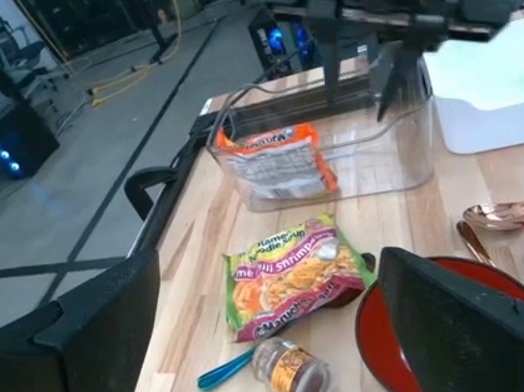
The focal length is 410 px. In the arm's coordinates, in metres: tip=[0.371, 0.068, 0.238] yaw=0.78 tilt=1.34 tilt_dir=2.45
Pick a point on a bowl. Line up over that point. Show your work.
Bowl: at (377, 342)
Spot straight below the gripper: below the picture
Gap right in the picture ≈ 0.013 m
Gap up in the picture ≈ 0.098 m
Picture right, in the arm's axes = (cos(yaw), sin(yaw)) = (cos(0.78), sin(0.78)) = (0.711, 0.703)
Picture up, in the arm's axes = (-sin(yaw), cos(yaw)) = (-0.703, 0.711)
Move = gap right × picture right + gap up × picture up = 0.013 × (0.711, 0.703) + 0.098 × (-0.703, 0.711) = (-0.060, 0.079) m
New position = tip + move = (0.371, 0.068) + (-0.060, 0.079) = (0.311, 0.147) m
Length of the move = √((-0.060)² + 0.079²) = 0.099 m
Lined up already (within 0.02 m)? 0.099 ≥ 0.02, so no
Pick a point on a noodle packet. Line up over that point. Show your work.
Noodle packet: at (302, 267)
Spot straight below the gripper: below the picture
Gap right in the picture ≈ -0.031 m
Gap up in the picture ≈ 0.194 m
Picture right, in the arm's axes = (cos(yaw), sin(yaw)) = (cos(0.78), sin(0.78)) = (0.711, 0.703)
Picture up, in the arm's axes = (-sin(yaw), cos(yaw)) = (-0.703, 0.711)
Move = gap right × picture right + gap up × picture up = -0.031 × (0.711, 0.703) + 0.194 × (-0.703, 0.711) = (-0.158, 0.116) m
New position = tip + move = (0.371, 0.068) + (-0.158, 0.116) = (0.213, 0.184) m
Length of the move = √((-0.158)² + 0.116²) = 0.196 m
Lined up already (within 0.02 m)? 0.196 ≥ 0.02, so no
